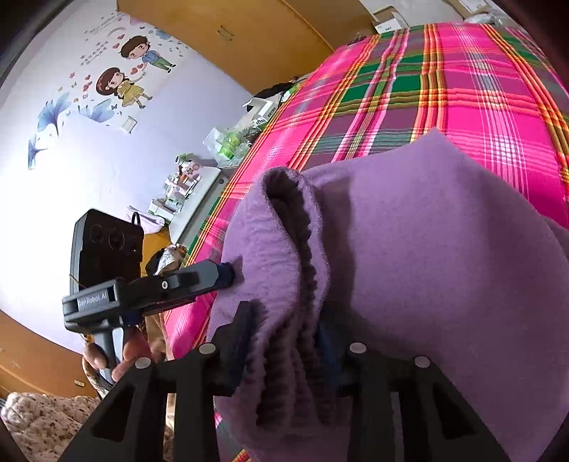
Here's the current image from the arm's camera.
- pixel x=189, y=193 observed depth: 1.05 meters
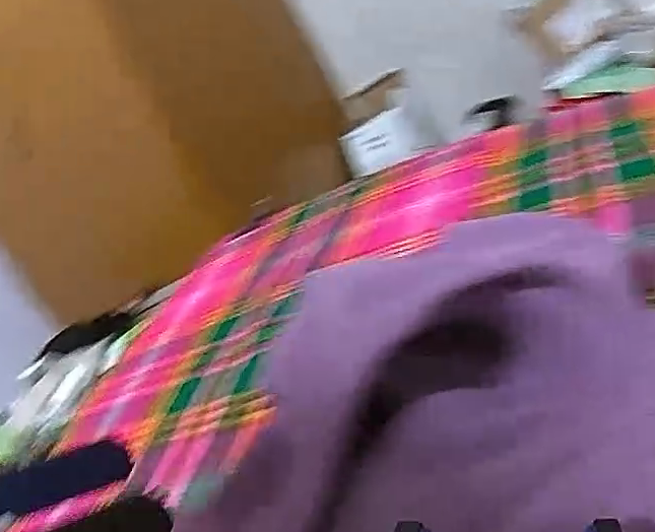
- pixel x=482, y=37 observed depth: 1.32 meters
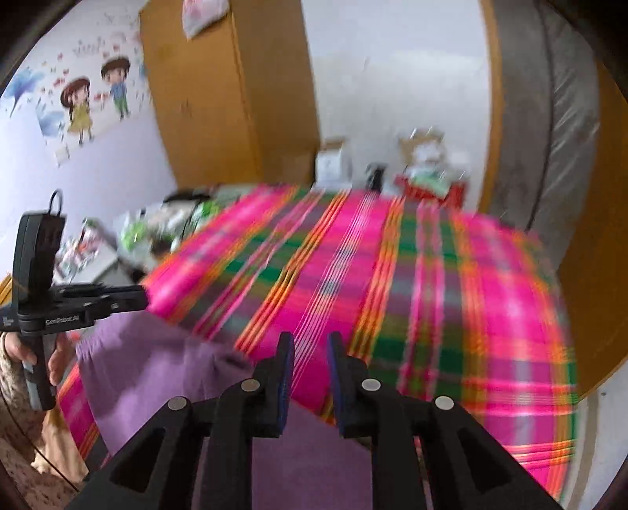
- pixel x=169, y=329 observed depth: 0.29 meters
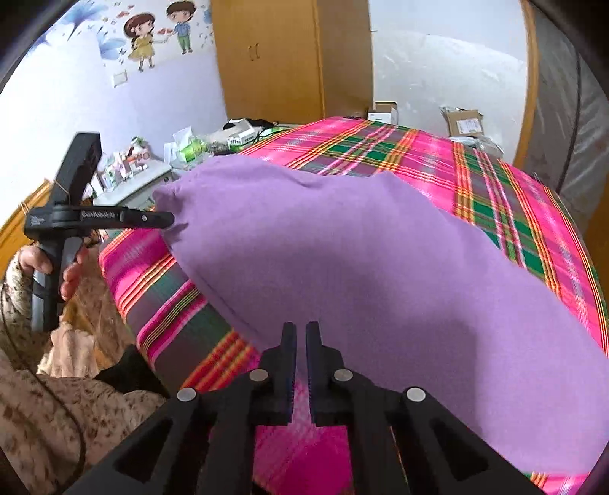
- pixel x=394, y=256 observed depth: 0.18 meters
